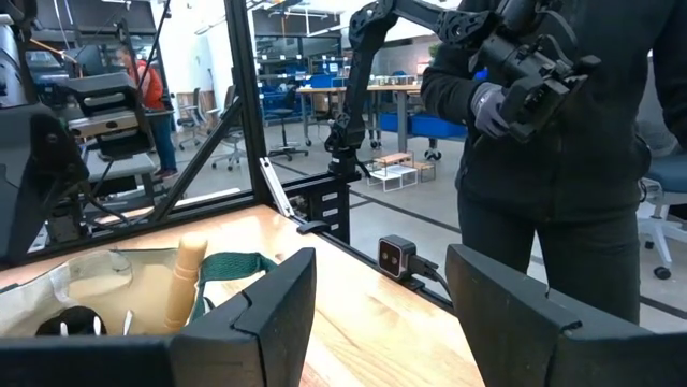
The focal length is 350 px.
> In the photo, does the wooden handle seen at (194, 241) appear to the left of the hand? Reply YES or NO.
YES
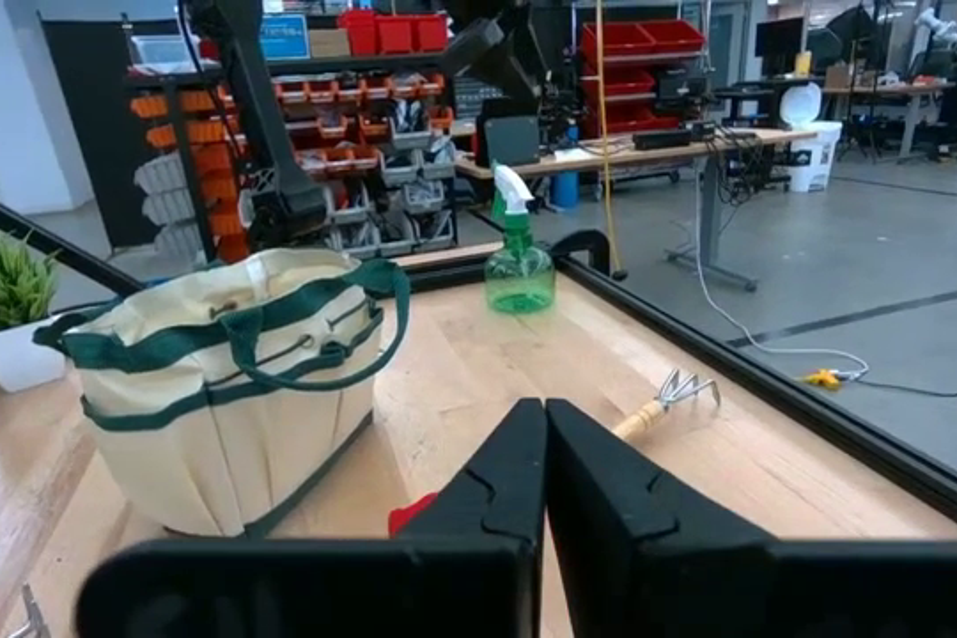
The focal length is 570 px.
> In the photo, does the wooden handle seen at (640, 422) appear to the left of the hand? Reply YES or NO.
NO
